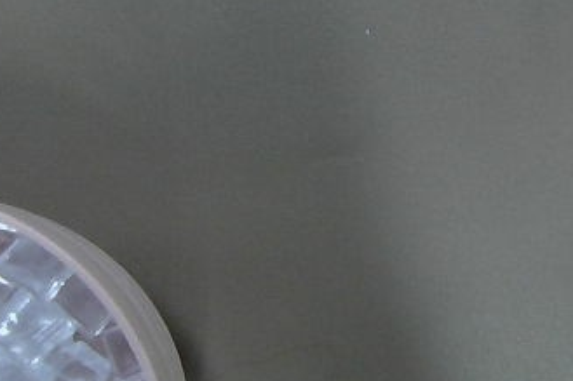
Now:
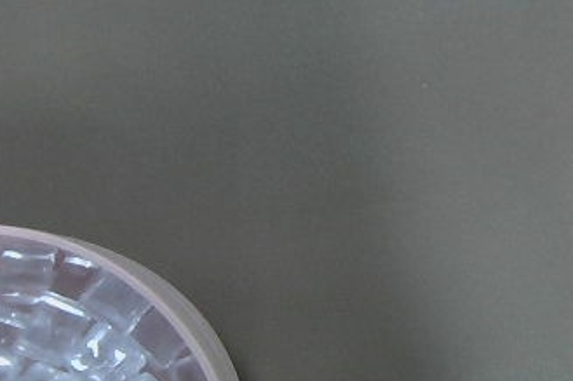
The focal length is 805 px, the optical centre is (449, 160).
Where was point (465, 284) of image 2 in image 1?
[418, 240]
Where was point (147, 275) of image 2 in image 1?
[67, 238]
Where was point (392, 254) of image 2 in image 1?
[340, 211]
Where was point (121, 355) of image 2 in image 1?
[46, 323]
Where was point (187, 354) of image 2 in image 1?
[113, 321]
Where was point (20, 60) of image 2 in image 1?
out of view
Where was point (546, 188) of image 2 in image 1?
[500, 137]
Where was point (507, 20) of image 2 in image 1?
out of view
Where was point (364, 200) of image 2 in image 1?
[309, 155]
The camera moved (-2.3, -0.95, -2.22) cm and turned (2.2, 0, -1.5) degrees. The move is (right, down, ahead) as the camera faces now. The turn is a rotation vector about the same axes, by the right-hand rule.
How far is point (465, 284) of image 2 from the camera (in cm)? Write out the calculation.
Match in image 1: (418, 240)
Lens distortion: small
Corrected for the turn = (418, 240) rotated by (-2.2, 0, 1.5) degrees = (415, 271)
Disparity in x = 415 − 465 = -50 px
Pixels from centre = 415 − 449 = -34 px
Depth = (focal length × move right − pixels from centre × move ahead) ÷ disparity = (805 × (-2.3) − (-34) × (-2.22)) ÷ (-50) = (-1851.5 − 75.48) ÷ (-50) = -1926.98 ÷ (-50) = 38.5 cm
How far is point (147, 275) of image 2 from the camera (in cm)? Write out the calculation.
Match in image 1: (67, 238)
Lens distortion: small
Corrected for the turn = (67, 238) rotated by (-2.2, 0, 1.5) degrees = (63, 259)
Disparity in x = 63 − 147 = -84 px
Pixels from centre = 63 − 449 = -386 px
Depth = (focal length × move right − pixels from centre × move ahead) ÷ disparity = (805 × (-2.3) − (-386) × (-2.22)) ÷ (-84) = (-1851.5 − 856.92) ÷ (-84) = -2708.42 ÷ (-84) = 32.2 cm
